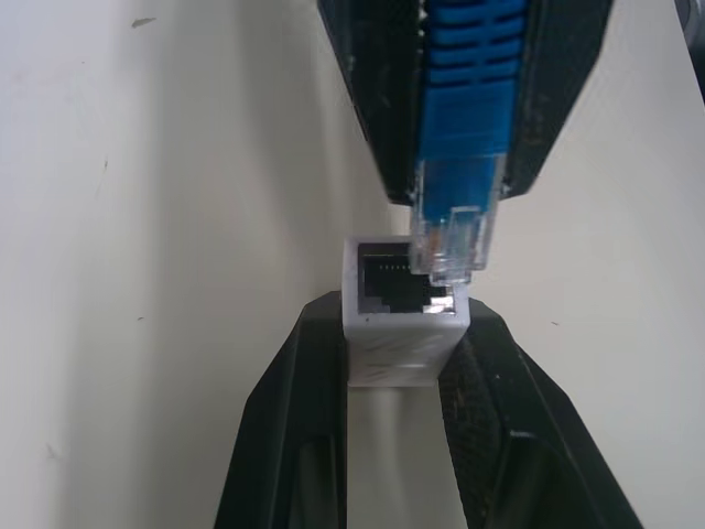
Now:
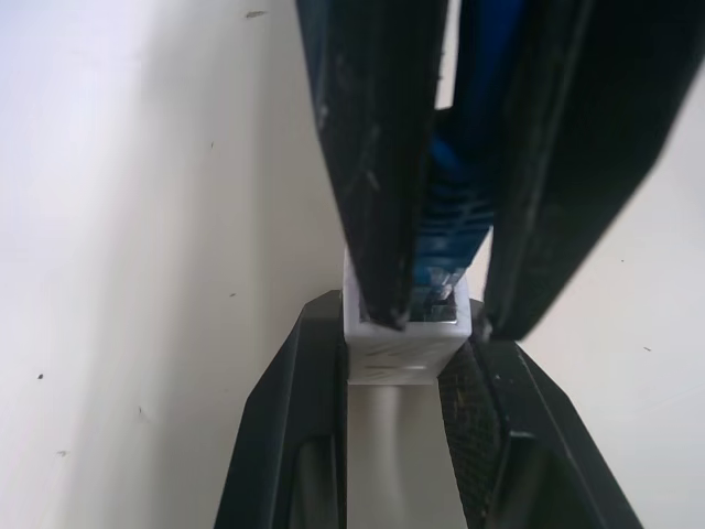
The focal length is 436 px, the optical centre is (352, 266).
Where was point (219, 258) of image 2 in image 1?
[136, 287]
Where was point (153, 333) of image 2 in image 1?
[71, 375]
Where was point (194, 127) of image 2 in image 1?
[99, 147]
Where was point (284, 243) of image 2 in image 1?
[204, 263]
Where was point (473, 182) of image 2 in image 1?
moved
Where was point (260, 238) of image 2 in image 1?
[178, 261]
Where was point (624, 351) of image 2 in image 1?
[565, 339]
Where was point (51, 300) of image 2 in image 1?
out of view
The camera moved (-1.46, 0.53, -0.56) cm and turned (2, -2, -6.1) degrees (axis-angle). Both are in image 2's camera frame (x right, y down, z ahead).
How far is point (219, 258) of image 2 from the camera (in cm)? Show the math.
In image 1: (136, 287)
Lens distortion: small
Corrected for the turn = (136, 287) rotated by (-2, 2, 6.1) degrees = (153, 280)
Parallax in x = 153 − 219 = -66 px
Pixels from centre = 153 − 352 = -199 px
Depth = (focal length × move right − pixels from centre × move ahead) / parallax = (436 × (-1.46) − (-199) × (-0.56)) / (-66) = (-636.56 − 111.44) / (-66) = -748 / (-66) = 11.3 cm
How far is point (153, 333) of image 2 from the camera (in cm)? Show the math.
In image 1: (71, 375)
Lens distortion: small
Corrected for the turn = (71, 375) rotated by (-2, 2, 6.1) degrees = (79, 359)
Parallax in x = 79 − 153 = -74 px
Pixels from centre = 79 − 352 = -273 px
Depth = (focal length × move right − pixels from centre × move ahead) / parallax = (436 × (-1.46) − (-273) × (-0.56)) / (-74) = (-636.56 − 152.88) / (-74) = -789.44 / (-74) = 10.7 cm
